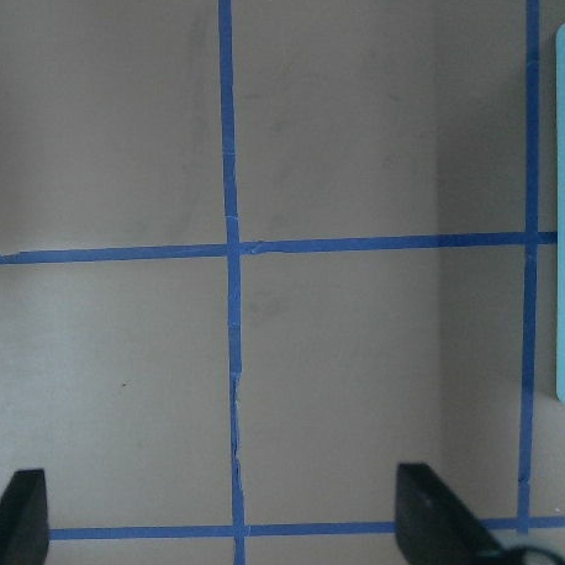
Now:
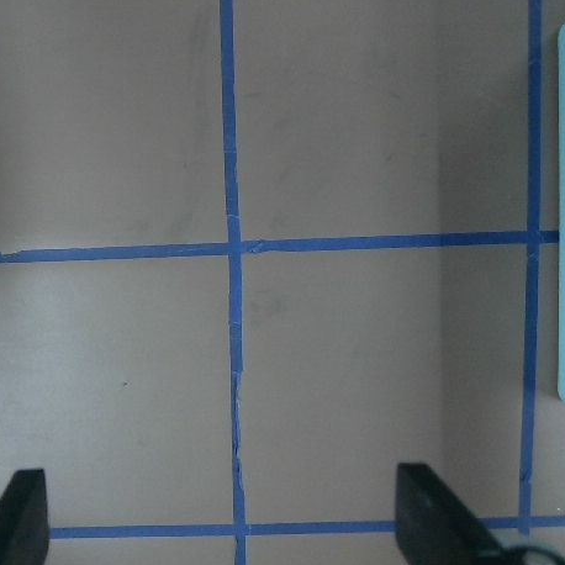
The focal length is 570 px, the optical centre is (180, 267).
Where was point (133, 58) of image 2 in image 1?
[132, 60]
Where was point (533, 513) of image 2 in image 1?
[532, 514]
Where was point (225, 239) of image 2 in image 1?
[223, 241]
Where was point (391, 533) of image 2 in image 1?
[391, 534]
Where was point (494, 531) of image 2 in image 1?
[493, 531]
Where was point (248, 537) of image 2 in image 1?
[247, 538]
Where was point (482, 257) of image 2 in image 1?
[481, 258]
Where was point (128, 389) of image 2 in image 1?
[127, 390]
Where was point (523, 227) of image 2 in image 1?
[521, 228]
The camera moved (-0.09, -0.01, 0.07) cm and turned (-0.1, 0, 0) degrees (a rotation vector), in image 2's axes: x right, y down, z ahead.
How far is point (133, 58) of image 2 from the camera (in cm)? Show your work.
In image 1: (132, 60)
Lens distortion: small
Without the rotation = (132, 60) rotated by (0.1, 0, 0) degrees = (132, 59)
Disparity in x = 132 - 133 = -1 px, too small to triangulate
Depth ~ 45.2 cm
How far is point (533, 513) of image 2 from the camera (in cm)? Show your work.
In image 1: (532, 514)
Lens distortion: small
Without the rotation = (532, 514) rotated by (0.1, 0, 0) degrees = (532, 513)
Disparity in x = 532 - 533 = -1 px, too small to triangulate
Depth ~ 48.0 cm
